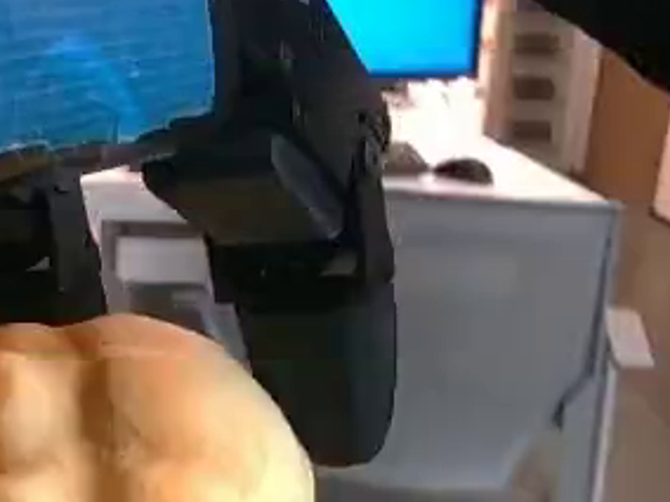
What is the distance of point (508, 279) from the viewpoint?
3.585ft

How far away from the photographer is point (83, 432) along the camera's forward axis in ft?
0.38

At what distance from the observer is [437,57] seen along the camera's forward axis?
1.36 m

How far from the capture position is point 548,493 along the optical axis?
1152 mm

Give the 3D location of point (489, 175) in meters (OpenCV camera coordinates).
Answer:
(0.204, -0.101, 1.293)

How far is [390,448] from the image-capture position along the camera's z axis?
1165mm

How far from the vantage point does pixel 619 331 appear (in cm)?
109.1

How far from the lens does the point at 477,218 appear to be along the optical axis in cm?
108.3

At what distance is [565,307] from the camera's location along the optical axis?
1091 millimetres

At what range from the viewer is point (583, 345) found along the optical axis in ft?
3.60
